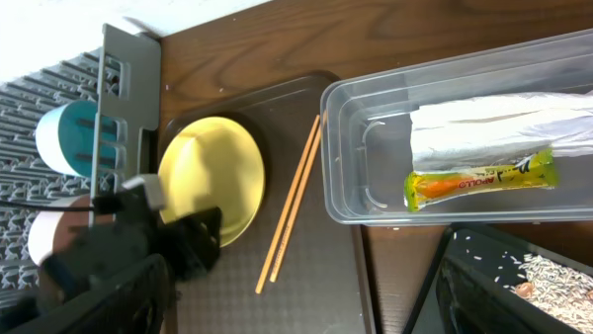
Query: What's the depth of the surface at (433,71) in this frame?
[1] 303 millimeters
[2] 596 millimeters
[3] 2310 millimeters
[4] 1174 millimeters
Result: [1] 303 millimeters
Query: What's the depth of the surface at (543,57) in this frame?
[1] 417 millimeters
[2] 282 millimeters
Result: [2] 282 millimeters
Query: What's the depth of the surface at (122,241) in this frame?
[1] 540 millimeters
[2] 1118 millimeters
[3] 260 millimeters
[4] 126 millimeters
Result: [3] 260 millimeters
